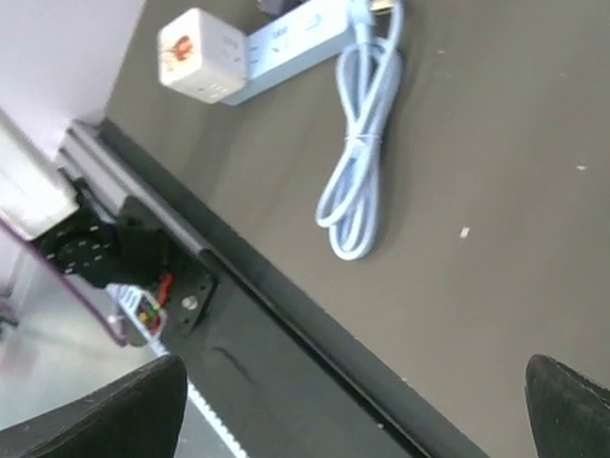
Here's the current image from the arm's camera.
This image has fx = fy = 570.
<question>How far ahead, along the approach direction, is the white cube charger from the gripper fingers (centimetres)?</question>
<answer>37.9 cm</answer>
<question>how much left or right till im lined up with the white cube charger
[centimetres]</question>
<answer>13.7 cm left</answer>
